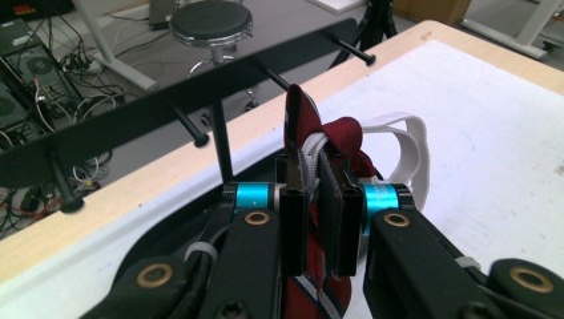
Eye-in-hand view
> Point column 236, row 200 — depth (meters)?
0.085 meters
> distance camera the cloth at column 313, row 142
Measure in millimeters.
117 millimeters
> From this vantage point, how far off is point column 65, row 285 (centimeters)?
28.3 centimeters
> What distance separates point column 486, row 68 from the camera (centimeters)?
50.4 centimeters
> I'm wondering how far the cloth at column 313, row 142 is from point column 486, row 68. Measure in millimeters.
542 millimeters
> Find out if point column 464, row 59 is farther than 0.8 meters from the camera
no
